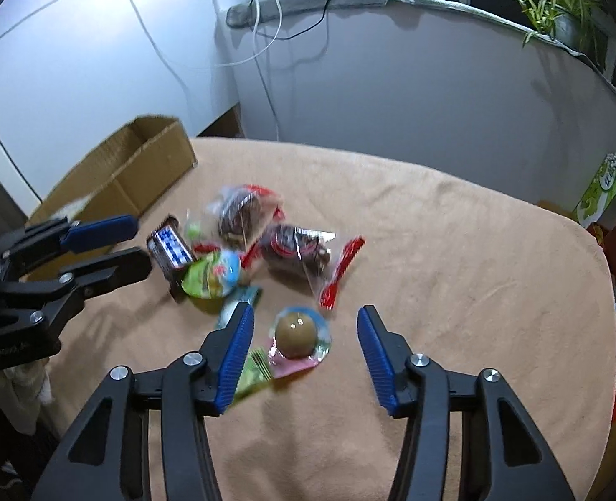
the pink wrapper at (297, 332) z-depth (millimeters) = 149
farther item, the spot at pixel (193, 210) vs the small green packet at (253, 371) = spot at pixel (193, 210)
the spot at pixel (370, 94) distance from viewpoint (millimeters) = 532
camera-nearest of the spot at pixel (217, 380) and the spot at pixel (472, 131) = spot at pixel (217, 380)
the spot at pixel (460, 339) z-depth (millimeters) = 144
the spot at pixel (336, 73) depth (from camera) (millimeters) = 520
